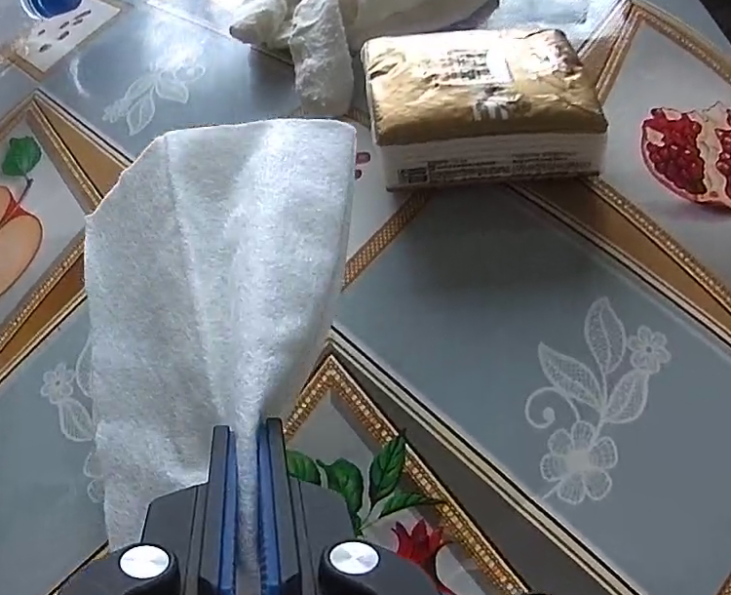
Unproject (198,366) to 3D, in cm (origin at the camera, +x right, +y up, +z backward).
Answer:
(-3.6, -1.5, -12.6)

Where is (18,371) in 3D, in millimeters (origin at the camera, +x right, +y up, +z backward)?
(-122, -27, -187)

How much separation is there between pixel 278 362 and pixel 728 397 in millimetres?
133

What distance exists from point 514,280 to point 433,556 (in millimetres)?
84

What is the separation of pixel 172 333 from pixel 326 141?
0.06 metres

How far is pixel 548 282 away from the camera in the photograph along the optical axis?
0.18m

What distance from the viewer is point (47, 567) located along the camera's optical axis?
0.499 ft

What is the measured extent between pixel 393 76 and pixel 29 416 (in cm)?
16.7

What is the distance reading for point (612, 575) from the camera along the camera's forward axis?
0.14 m

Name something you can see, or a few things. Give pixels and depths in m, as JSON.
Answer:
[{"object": "gold tissue pack", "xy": [487, 103], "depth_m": 0.175}, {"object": "white paper tissue", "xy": [217, 279], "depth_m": 0.133}, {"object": "round table", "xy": [638, 279], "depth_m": 0.177}]

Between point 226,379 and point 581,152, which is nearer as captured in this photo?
point 226,379

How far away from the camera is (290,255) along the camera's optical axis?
0.443 ft

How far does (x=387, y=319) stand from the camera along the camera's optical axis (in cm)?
18.1

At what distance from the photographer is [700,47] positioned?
0.22 m

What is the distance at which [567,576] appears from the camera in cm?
13.9

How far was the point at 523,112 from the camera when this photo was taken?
0.17 metres

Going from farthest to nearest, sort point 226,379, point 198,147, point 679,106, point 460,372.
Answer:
1. point 679,106
2. point 460,372
3. point 198,147
4. point 226,379

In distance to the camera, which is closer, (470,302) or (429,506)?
(429,506)
